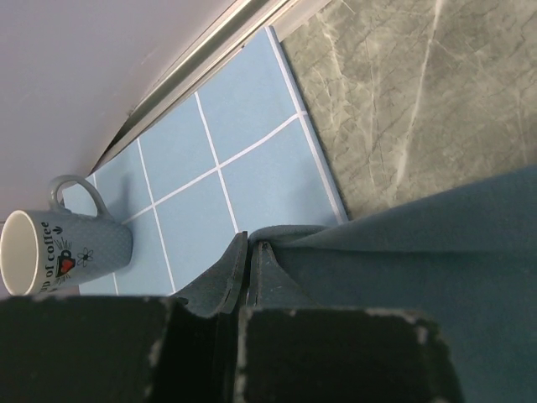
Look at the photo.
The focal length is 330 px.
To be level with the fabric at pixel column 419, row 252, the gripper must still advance 2.1 cm.
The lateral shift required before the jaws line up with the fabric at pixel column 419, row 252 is 9.6 cm to the right.
